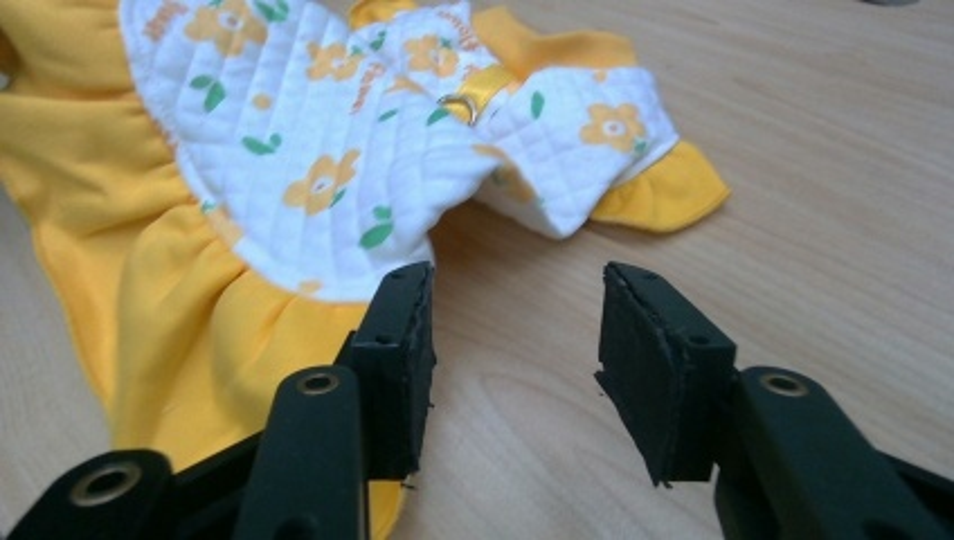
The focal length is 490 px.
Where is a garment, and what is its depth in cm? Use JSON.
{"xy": [196, 325], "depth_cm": 15.4}
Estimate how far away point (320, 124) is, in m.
0.190
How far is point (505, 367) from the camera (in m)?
0.169
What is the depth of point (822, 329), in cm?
17.2
